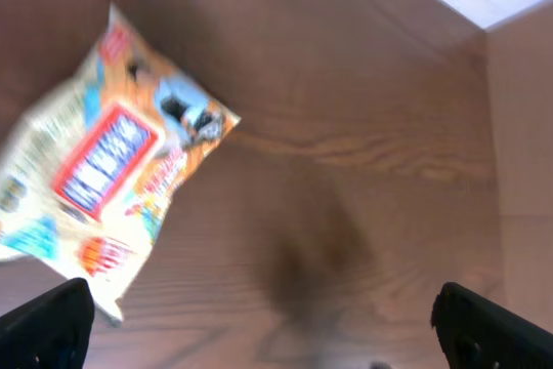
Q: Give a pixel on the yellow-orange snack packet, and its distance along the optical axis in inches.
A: (95, 175), 9.7 in
